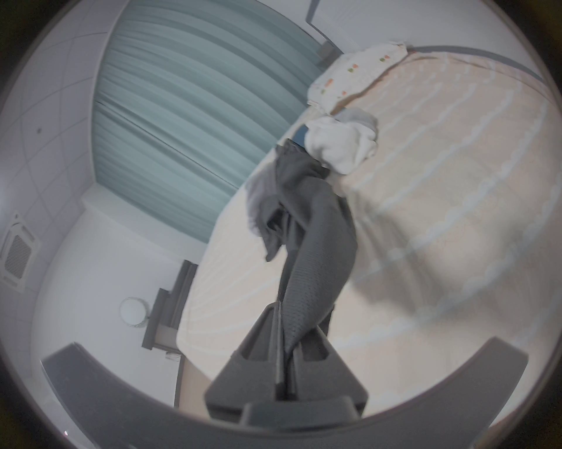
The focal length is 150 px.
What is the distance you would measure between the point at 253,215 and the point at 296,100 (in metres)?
1.269

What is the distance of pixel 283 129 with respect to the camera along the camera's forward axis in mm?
1312

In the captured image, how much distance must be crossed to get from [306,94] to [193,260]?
2.963 meters

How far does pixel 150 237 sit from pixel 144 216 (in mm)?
444

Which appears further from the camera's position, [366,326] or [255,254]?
[255,254]

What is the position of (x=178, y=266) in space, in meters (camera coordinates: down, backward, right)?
(0.819, -2.565, -1.986)

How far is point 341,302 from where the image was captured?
7.43 inches

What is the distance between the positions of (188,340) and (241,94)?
1.888m

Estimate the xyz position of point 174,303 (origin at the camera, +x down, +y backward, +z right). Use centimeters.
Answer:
(127.6, -198.3, -172.4)

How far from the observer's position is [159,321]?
170.2 centimetres

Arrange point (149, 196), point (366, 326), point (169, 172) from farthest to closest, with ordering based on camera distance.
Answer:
point (149, 196)
point (169, 172)
point (366, 326)

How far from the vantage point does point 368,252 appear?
7.55 inches

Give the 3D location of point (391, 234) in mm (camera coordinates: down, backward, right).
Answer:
(13, -174, 147)

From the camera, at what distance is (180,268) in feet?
8.368

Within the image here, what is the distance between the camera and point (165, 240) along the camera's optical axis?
2.307 meters

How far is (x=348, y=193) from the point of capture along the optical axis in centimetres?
27.5

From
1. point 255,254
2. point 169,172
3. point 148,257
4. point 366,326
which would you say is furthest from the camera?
point 148,257

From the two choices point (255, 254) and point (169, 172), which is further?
point (169, 172)

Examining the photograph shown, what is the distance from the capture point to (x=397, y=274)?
0.145 m

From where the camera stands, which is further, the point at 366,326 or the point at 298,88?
the point at 298,88

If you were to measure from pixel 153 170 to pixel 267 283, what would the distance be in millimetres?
2285

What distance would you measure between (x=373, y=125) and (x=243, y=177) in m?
1.621

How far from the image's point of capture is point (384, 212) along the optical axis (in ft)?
0.644
